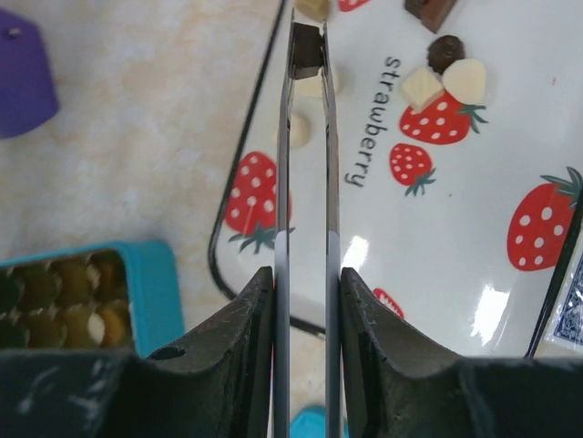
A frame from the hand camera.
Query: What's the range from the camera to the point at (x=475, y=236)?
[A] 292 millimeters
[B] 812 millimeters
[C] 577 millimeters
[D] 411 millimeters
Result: [A]
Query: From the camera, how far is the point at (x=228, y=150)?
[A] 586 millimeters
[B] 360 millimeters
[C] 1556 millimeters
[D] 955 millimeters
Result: [B]
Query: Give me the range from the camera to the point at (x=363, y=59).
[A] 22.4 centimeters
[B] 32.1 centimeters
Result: [B]
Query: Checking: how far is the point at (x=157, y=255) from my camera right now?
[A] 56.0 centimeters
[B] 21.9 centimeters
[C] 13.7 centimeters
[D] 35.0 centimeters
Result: [D]
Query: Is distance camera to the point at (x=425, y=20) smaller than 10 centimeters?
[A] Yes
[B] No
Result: [B]
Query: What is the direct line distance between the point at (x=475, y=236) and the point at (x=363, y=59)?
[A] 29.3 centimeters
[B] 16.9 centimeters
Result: [B]
